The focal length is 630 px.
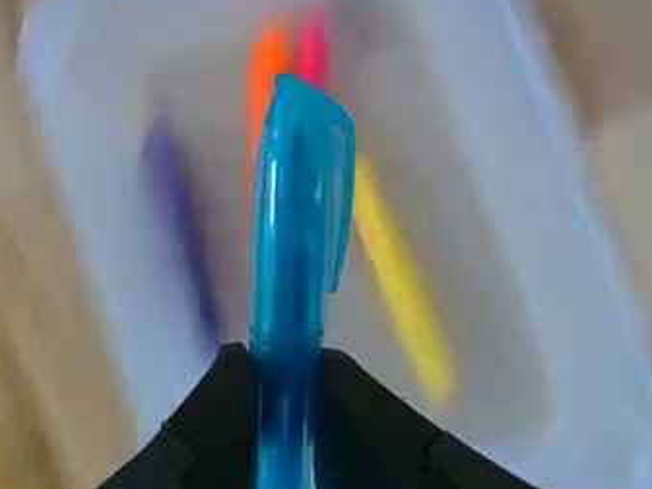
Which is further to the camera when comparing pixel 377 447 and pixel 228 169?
pixel 228 169

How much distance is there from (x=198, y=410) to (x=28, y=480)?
0.195 metres

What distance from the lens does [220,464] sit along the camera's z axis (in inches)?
2.50

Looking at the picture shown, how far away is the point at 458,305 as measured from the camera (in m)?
0.221

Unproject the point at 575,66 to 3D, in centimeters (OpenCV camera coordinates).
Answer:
(8.1, -5.8, 22.4)

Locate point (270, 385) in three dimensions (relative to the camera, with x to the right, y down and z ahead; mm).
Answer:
(-9, 22, 97)

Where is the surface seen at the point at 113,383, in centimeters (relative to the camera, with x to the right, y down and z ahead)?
(-8.1, 5.3, 22.8)

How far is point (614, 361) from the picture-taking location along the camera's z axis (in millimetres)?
219

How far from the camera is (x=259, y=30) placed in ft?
0.747

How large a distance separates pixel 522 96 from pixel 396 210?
0.181 ft

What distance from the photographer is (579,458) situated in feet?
0.718

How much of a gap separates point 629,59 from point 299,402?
7.22 inches

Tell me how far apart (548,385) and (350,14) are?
14.3 cm

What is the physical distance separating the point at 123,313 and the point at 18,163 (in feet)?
0.237

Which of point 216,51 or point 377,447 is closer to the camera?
point 377,447

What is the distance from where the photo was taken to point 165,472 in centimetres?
6.0

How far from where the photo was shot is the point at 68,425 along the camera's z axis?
228mm

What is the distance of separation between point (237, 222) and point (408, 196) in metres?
0.060

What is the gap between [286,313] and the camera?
3.80 inches

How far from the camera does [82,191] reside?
0.231 m
